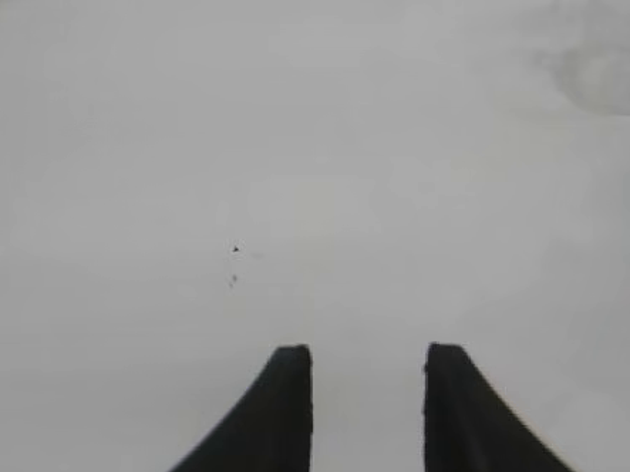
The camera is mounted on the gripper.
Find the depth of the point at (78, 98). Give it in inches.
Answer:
roughly 19.3 in
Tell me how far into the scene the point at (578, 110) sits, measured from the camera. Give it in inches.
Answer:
roughly 16.9 in
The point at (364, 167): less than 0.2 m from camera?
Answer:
no
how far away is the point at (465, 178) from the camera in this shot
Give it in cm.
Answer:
roughly 41.6 cm
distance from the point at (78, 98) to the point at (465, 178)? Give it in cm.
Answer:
roughly 25.5 cm
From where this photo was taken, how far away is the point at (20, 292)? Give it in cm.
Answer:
roughly 41.9 cm
